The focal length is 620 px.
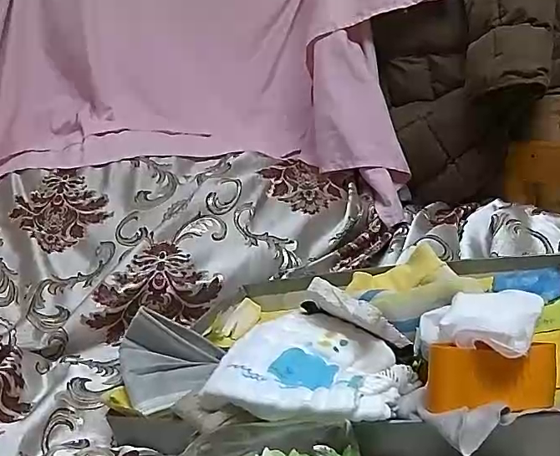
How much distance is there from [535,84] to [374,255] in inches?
12.99

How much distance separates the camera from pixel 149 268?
0.76 metres

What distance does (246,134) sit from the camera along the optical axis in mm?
1174

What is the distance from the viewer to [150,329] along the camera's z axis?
519mm

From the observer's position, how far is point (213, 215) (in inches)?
33.11

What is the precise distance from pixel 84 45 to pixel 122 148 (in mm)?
337

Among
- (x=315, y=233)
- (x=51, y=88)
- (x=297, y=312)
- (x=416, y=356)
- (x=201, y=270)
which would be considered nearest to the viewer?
(x=416, y=356)

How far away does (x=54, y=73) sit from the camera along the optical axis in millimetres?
1218

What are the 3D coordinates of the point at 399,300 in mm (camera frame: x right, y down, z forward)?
(90, 54, 456)

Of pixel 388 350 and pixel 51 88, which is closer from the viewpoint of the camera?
pixel 388 350

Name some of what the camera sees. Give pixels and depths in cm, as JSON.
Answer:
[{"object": "pink sheet", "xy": [152, 9], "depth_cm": 121.1}, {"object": "brown quilted jacket", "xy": [528, 9], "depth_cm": 78.4}, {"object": "grey folded cloth", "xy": [160, 352], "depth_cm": 51.9}, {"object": "shallow grey box", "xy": [536, 441], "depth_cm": 31.8}, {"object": "orange block", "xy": [491, 375], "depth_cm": 34.8}]

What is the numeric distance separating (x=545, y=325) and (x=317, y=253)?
0.39 metres

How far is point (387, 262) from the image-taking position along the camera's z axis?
0.86 metres

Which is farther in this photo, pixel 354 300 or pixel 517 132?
pixel 517 132

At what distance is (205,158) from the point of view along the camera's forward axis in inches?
39.07

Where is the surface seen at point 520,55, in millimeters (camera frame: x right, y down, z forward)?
(307, -246, 772)

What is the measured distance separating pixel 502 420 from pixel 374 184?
0.66m

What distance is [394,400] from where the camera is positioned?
0.35 meters
